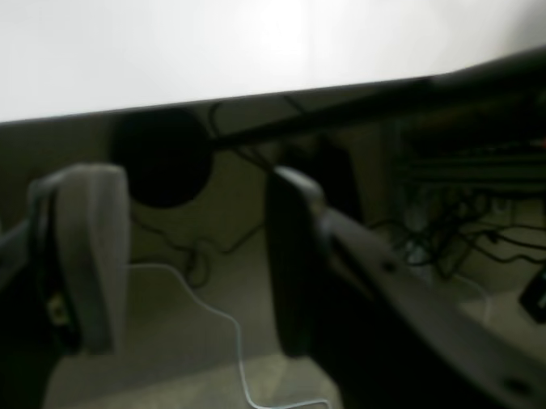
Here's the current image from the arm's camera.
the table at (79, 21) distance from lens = 183 mm
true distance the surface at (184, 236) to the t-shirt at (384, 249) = not visible
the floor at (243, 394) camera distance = 1068 mm
